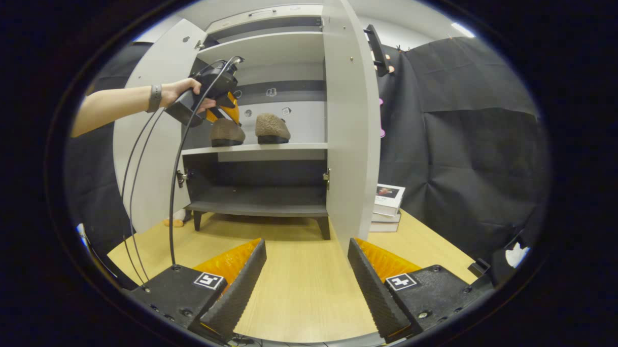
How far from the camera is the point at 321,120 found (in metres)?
0.638

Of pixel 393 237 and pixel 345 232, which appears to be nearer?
pixel 345 232

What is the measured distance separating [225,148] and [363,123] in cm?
36.2

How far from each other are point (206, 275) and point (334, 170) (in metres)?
0.316

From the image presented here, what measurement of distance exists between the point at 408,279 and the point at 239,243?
1.534ft

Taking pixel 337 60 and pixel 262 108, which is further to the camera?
pixel 262 108

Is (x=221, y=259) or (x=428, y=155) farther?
(x=428, y=155)

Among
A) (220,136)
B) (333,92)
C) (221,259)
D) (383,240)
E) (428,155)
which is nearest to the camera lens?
(221,259)

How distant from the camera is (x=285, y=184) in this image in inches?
25.54

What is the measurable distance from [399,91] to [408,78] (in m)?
0.179

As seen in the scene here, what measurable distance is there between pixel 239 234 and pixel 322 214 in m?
0.280

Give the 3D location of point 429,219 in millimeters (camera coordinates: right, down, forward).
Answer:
(871, 366, 887)

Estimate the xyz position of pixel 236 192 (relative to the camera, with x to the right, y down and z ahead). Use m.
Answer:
(-0.265, 0.076, 0.545)

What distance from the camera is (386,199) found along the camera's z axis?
1.855 ft

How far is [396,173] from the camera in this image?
37.13 inches

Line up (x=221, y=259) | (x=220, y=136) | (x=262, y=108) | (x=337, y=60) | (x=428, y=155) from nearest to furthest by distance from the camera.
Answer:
(x=221, y=259), (x=337, y=60), (x=220, y=136), (x=262, y=108), (x=428, y=155)

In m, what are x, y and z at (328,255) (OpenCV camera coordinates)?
(0.052, 0.243, 0.375)

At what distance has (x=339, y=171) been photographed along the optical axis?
30.0cm

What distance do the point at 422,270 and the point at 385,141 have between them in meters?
0.979

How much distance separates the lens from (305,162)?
2.127 feet

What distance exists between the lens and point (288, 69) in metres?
0.579

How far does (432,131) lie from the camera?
79.4 centimetres

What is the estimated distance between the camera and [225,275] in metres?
0.077
